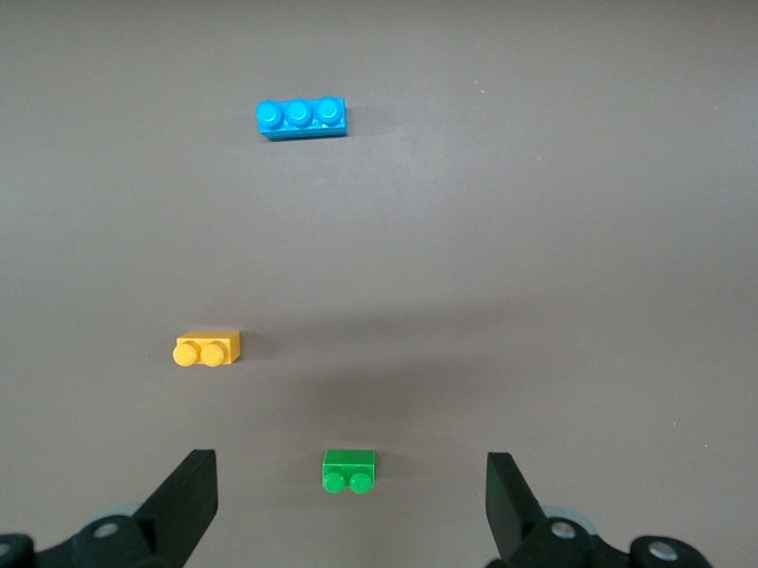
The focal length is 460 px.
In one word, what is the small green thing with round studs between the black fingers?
Brick
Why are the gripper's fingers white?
They aren't; they're black.
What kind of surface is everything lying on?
Everything is lying on a plain, smooth grey surface.
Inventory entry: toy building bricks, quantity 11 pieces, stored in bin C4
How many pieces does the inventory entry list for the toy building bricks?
The entry lists 11 pieces.
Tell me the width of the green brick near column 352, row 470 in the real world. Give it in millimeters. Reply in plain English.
It's about 64 mm across.
